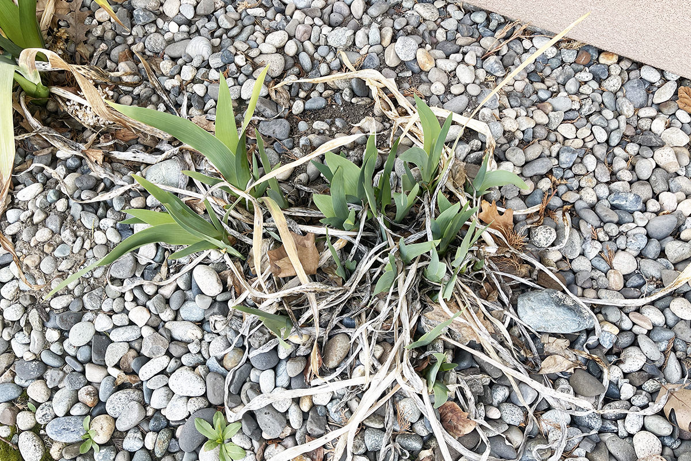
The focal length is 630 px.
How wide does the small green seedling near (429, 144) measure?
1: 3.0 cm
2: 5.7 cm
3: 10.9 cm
2

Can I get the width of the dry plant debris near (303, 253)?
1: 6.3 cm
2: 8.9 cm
1

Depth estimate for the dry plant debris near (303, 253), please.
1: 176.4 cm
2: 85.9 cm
2

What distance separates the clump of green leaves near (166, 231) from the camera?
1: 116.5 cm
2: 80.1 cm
2

